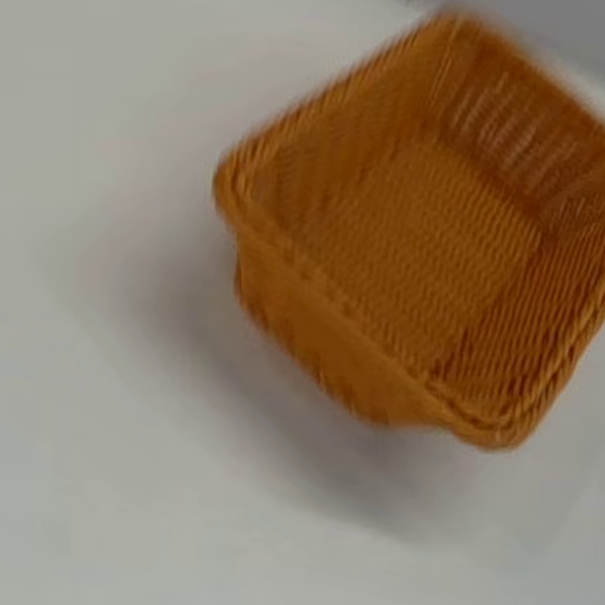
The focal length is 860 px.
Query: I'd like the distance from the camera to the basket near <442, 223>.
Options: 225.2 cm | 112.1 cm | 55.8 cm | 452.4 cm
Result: 55.8 cm
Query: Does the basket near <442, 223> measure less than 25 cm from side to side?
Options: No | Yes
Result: Yes
